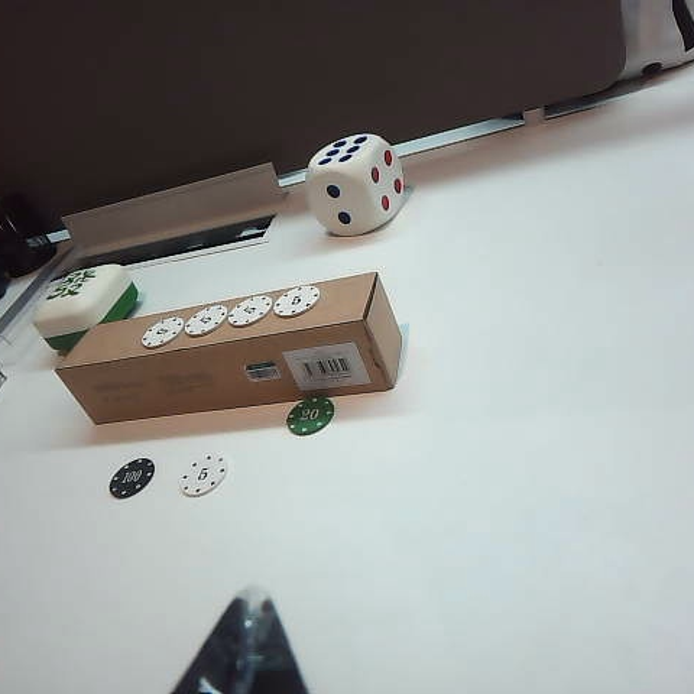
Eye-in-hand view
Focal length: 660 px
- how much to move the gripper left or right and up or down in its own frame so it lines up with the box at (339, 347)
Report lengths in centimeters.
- 2.0 cm to the right / 17.2 cm down
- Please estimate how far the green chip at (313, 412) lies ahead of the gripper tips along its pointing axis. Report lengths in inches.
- 13.5 in
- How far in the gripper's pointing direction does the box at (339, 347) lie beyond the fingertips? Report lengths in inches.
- 13.7 in
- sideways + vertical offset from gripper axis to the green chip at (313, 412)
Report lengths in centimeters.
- 0.1 cm to the right / 22.9 cm down
